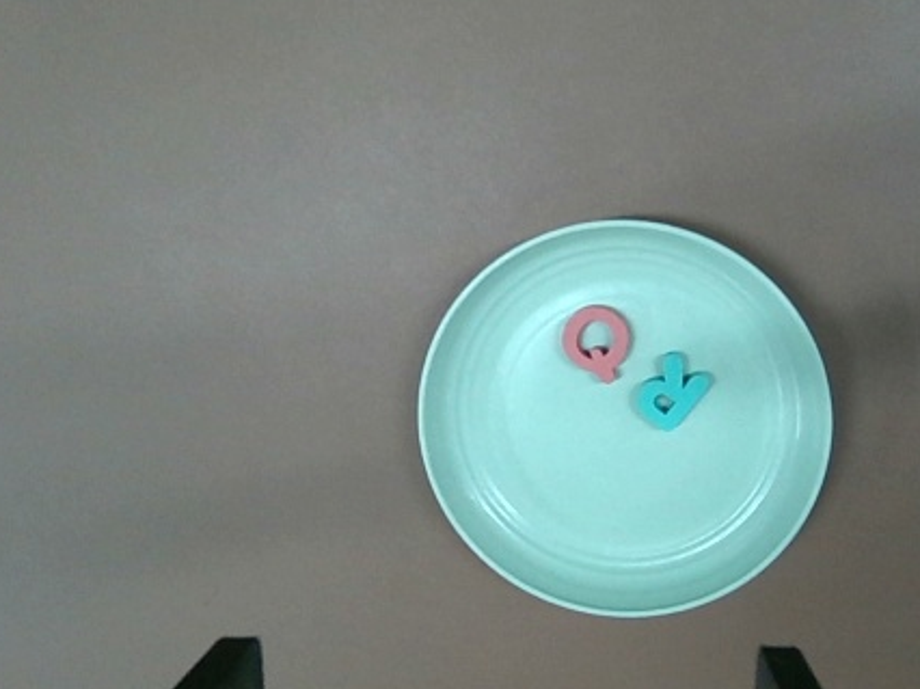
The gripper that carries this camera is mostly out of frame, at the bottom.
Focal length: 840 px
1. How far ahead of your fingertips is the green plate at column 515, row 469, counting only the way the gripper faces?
27 centimetres.
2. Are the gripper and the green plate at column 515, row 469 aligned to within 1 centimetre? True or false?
False.
